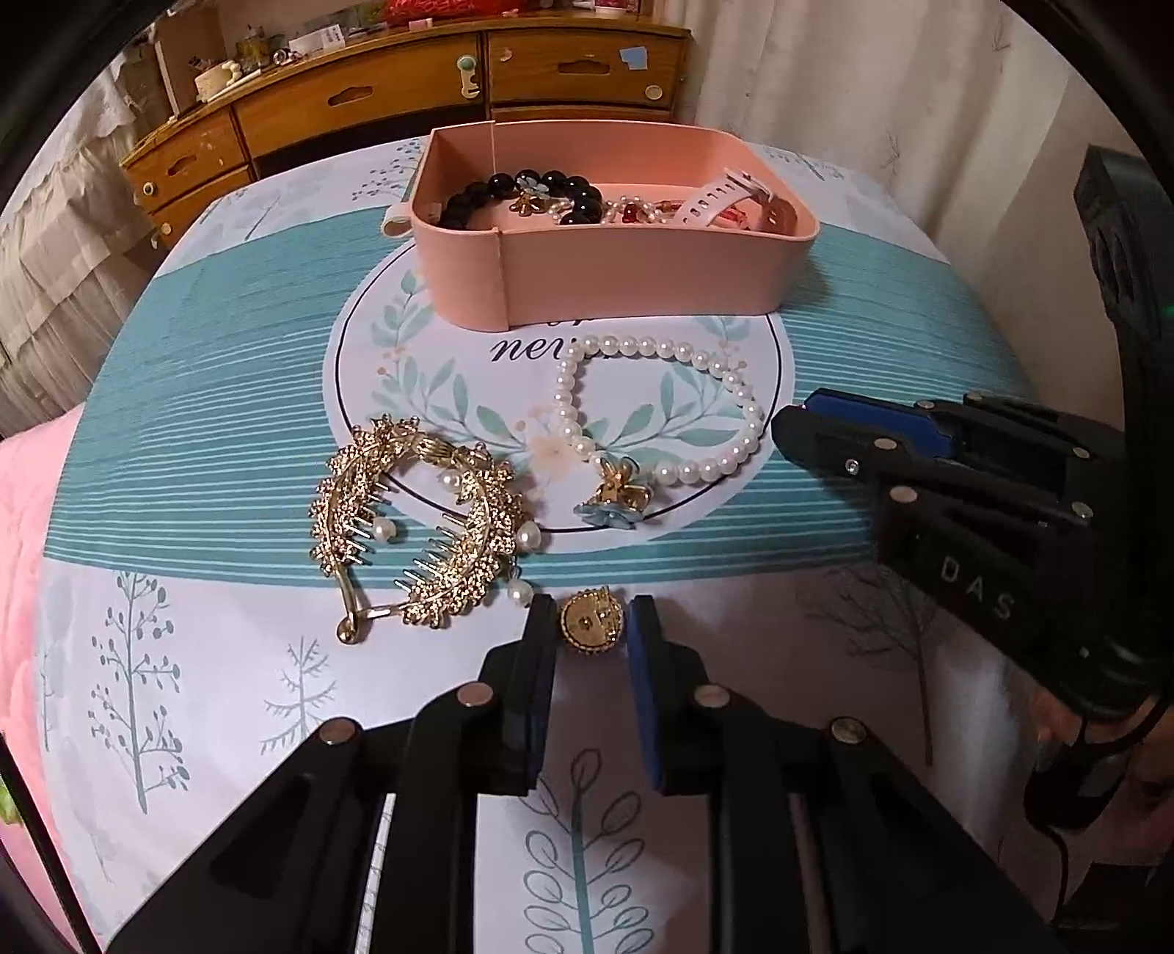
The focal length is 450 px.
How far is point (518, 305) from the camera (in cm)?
16.4
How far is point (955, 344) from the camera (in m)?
0.200
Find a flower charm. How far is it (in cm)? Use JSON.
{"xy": [616, 494], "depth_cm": 13.1}
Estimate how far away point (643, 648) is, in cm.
9.5
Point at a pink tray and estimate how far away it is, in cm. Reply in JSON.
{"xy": [645, 276], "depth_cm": 15.9}
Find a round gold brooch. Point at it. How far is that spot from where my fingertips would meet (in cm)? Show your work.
Where the fingertips would meet: pixel (583, 614), depth ≈ 13.1 cm
Round gold brooch: pixel (591, 621), depth ≈ 12.7 cm
Ahead = object depth − fingertip depth = 12.7 − 13.1 = -0.4 cm
Right of the fingertips ≈ 0.2 cm
Down from the fingertips ≈ 0.1 cm
Straight-line distance = √(ahead² + right² + down²) = √((-0.4)² + 0.2² + 0.1²) = 0.5 cm
